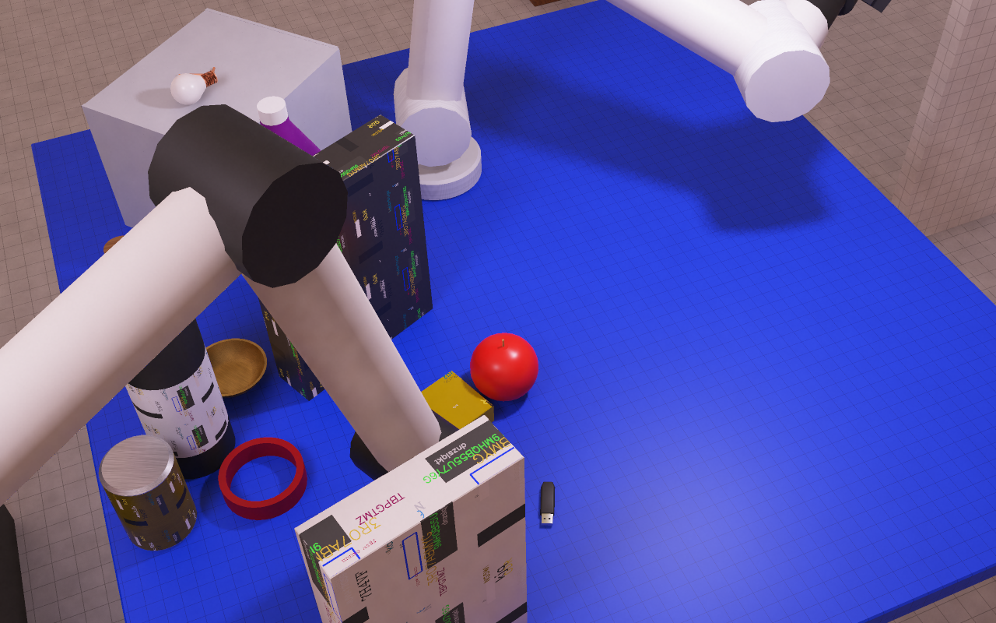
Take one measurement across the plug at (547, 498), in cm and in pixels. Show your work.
True size ~ 4.8 cm
Endpoints: (547, 482), (547, 525)
Size in the image = 525 - 482 = 43 px
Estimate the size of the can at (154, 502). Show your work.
True size ~ 12.5 cm
Endpoints: (123, 440), (175, 544)
Size in the image = sqrt((175 - 123)**2 + (544 - 440)**2) = 116 px
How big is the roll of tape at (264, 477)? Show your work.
True size ~ 8.9 cm
Endpoints: (222, 492), (303, 465)
Size in the image = sqrt((303 - 222)**2 + (492 - 465)**2) = 85 px
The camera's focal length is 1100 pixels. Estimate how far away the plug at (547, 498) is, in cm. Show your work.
Depth = focal length * true size / size in the image = 1100 * 4.8 / 43 = 122.8 cm
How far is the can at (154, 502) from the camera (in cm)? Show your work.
Depth = focal length * true size / size in the image = 1100 * 12.5 / 116 = 118.5 cm
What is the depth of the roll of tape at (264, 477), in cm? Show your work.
Depth = focal length * true size / size in the image = 1100 * 8.9 / 85 = 115.2 cm
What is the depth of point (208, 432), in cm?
118.0
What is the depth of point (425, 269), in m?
1.328
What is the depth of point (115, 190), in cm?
146.1
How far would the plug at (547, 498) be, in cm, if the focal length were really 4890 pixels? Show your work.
Depth = focal length * true size / size in the image = 4890 * 4.8 / 43 = 545.9 cm
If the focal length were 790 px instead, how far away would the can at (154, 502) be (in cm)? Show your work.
Depth = focal length * true size / size in the image = 790 * 12.5 / 116 = 85.1 cm
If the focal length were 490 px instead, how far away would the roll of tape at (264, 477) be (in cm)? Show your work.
Depth = focal length * true size / size in the image = 490 * 8.9 / 85 = 51.3 cm
